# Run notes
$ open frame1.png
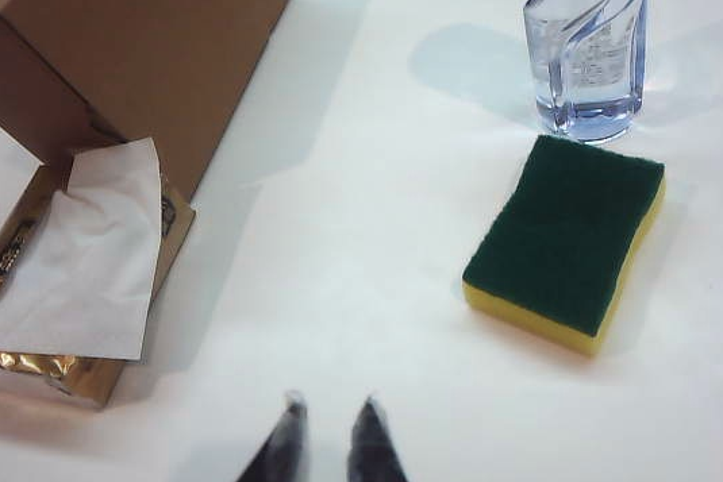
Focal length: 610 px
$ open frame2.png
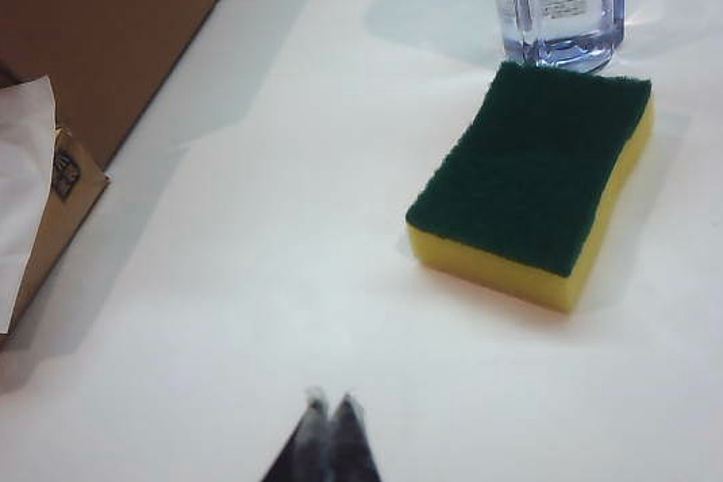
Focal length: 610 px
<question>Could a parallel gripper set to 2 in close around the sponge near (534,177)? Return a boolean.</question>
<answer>false</answer>
